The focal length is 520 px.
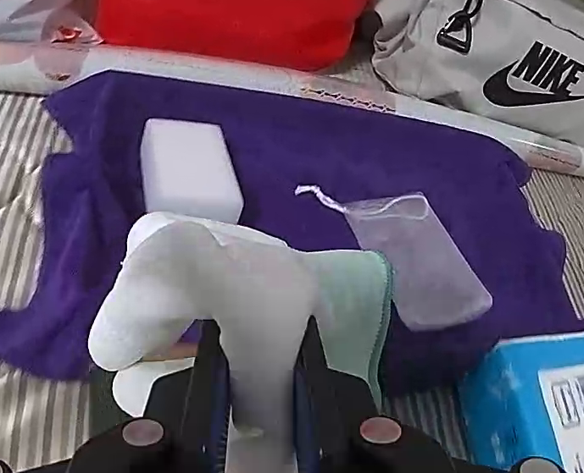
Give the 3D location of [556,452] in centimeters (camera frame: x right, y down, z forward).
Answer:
(14.3, 11.8, 23.8)

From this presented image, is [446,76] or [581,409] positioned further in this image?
[446,76]

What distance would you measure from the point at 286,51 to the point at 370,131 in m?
0.11

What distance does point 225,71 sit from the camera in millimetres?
372

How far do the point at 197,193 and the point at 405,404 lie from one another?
176 mm

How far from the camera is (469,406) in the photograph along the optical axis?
0.30 meters

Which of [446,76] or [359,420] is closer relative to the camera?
[359,420]

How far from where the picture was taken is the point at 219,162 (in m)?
0.31

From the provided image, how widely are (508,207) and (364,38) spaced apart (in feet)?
0.75

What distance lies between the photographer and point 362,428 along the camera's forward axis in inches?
3.17

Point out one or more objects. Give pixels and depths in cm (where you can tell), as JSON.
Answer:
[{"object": "purple fleece cloth", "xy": [292, 153], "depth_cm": 38.0}, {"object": "translucent mesh drawstring pouch", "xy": [414, 262]}, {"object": "white rectangular sponge block", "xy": [191, 170], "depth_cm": 29.7}, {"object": "mint-green cuff", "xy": [354, 305]}]

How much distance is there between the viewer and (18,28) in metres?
0.33

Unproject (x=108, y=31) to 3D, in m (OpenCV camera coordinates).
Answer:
(-0.156, -0.174, 0.400)

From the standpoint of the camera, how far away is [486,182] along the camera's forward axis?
0.42 m

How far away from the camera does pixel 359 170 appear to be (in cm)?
39.5

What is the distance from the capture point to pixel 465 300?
0.35m

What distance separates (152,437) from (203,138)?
26.5cm

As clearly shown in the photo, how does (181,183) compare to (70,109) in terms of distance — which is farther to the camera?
(70,109)
